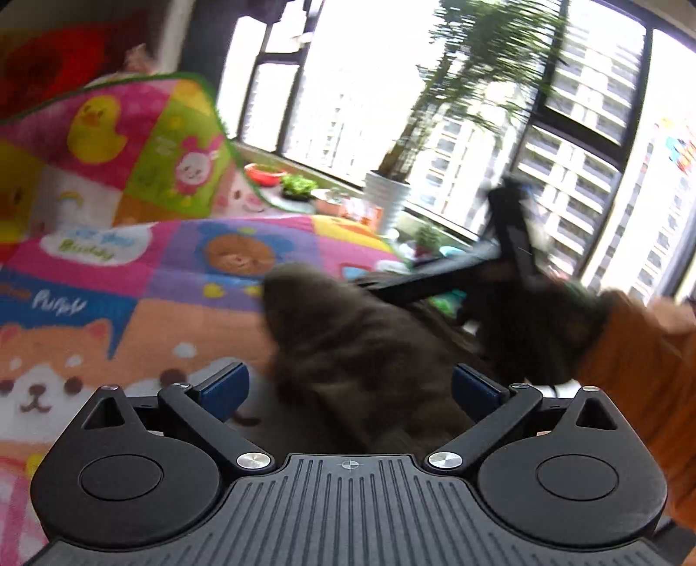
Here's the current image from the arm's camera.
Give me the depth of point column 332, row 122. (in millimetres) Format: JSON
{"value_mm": 2419}
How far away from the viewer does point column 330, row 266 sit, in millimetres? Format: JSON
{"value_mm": 407}
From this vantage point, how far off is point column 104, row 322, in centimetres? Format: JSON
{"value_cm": 21.6}
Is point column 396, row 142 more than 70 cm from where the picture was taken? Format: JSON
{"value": true}
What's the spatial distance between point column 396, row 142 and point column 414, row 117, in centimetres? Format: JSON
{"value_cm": 18.9}
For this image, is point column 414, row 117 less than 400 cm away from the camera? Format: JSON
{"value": true}
